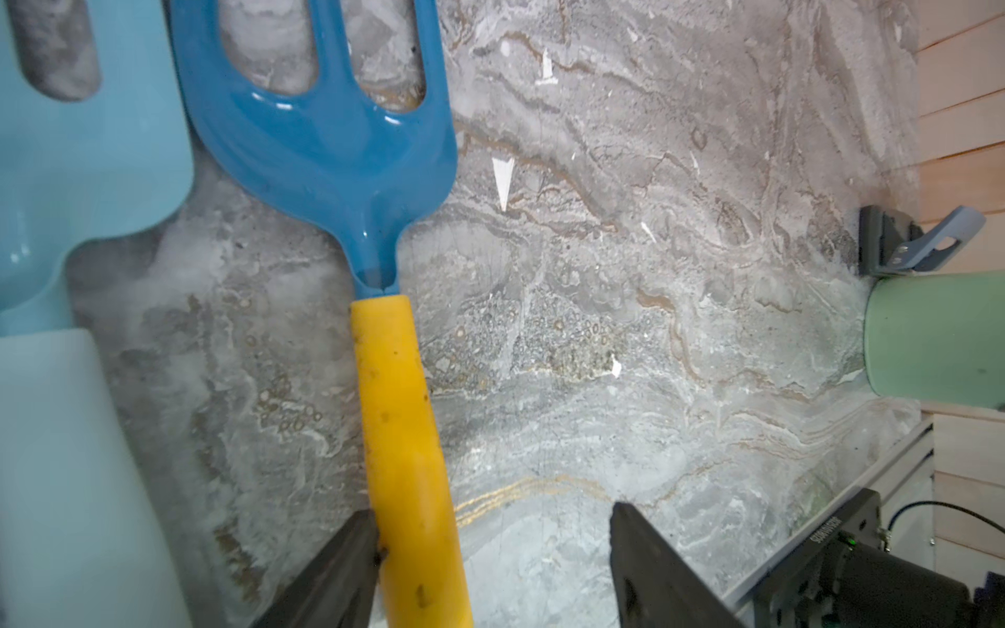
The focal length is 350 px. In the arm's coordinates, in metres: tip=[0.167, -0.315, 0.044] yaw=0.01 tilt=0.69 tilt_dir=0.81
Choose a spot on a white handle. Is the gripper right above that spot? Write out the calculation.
White handle: at (85, 559)
Where the gripper would land: (448, 475)
Error right in the image ≈ -0.086 m
Error up in the image ≈ 0.004 m
Image right, in the arm's axes = (cos(yaw), sin(yaw)) = (cos(0.01), sin(0.01)) = (1.000, 0.010)
Image up, in the arm's axes = (-sin(yaw), cos(yaw)) = (-0.010, 1.000)
Move = error right × image right + error up × image up = -0.086 × (1.000, 0.010) + 0.004 × (-0.010, 1.000) = (-0.086, 0.003) m
New position = tip + move = (0.167, -0.315) + (-0.086, 0.003) = (0.081, -0.312) m
Distance to move = √((-0.086)² + 0.003²) = 0.086 m
Lined up (within 0.02 m)? 0.086 ≥ 0.02, so no
